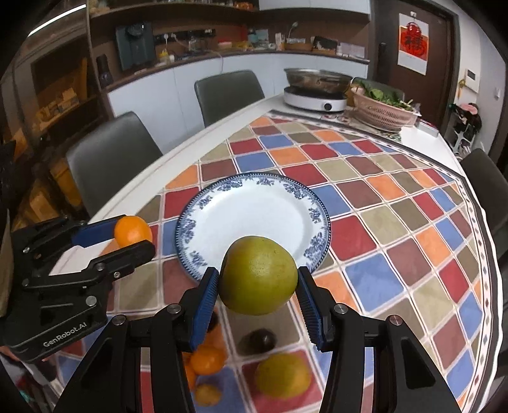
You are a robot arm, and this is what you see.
Q: Which object lies further away from the lens, the induction cooker or the green citrus fruit seen at column 259, row 275?
A: the induction cooker
Q: What distance is the orange from the camera at (cm)?
A: approx. 12.7 cm
Q: If I drew a straight line from the green citrus fruit seen at column 259, row 275 to the yellow-green fruit seen at column 283, row 375, how long would it be (cm)?
A: approx. 9.8 cm
Q: What's the minimum gripper opening that fits around the green citrus fruit seen at column 259, row 275 (cm)?
A: approx. 4.4 cm
Q: Tell me which of the dark round fruit seen at column 260, row 340 and the yellow-green fruit seen at column 283, row 375 sits nearer to the lens.
A: the yellow-green fruit
